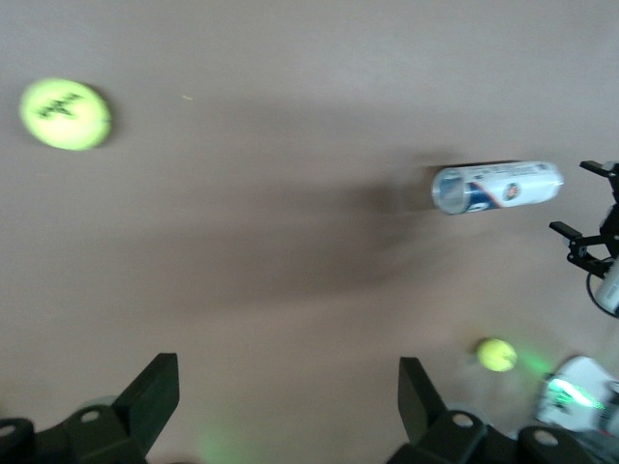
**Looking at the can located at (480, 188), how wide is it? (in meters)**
approx. 0.068 meters

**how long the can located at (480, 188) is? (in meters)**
approx. 0.216 meters

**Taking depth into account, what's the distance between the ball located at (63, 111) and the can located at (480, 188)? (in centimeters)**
approx. 51.8 centimeters

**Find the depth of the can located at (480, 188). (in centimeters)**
approx. 54.2 centimeters

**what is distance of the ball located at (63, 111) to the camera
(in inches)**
approx. 13.8 inches

